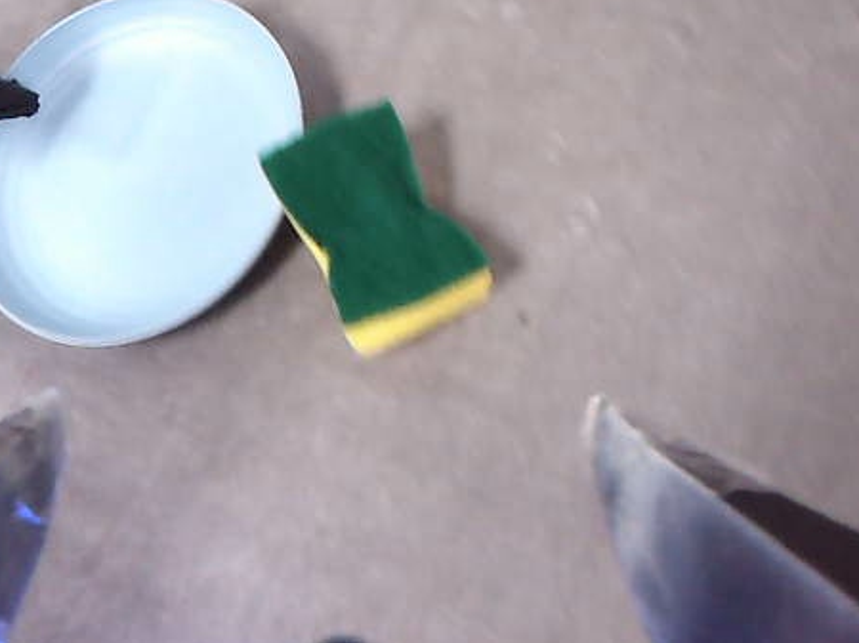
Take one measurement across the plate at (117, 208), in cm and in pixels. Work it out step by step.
Physical size: about 20.6 cm
Edges: (31, 331), (231, 4)
Apparent size = sqrt((231 - 31)^2 + (331 - 4)^2) = 383 px
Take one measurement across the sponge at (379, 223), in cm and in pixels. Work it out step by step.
Physical size: about 10.2 cm
Edges: (328, 121), (432, 328)
Apparent size = sqrt((432 - 328)^2 + (328 - 121)^2) = 232 px
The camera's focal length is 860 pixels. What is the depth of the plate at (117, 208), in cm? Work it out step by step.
Depth = focal length * physical size / apparent size = 860 * 20.6 / 383 = 46.3 cm
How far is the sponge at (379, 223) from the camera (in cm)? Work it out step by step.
Depth = focal length * physical size / apparent size = 860 * 10.2 / 232 = 37.8 cm
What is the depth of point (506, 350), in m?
0.364
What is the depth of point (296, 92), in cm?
43.9
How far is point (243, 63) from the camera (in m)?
0.476
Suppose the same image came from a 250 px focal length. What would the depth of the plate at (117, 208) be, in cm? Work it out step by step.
Depth = focal length * physical size / apparent size = 250 * 20.6 / 383 = 13.4 cm
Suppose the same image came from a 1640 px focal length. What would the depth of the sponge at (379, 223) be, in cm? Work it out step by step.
Depth = focal length * physical size / apparent size = 1640 * 10.2 / 232 = 72.1 cm
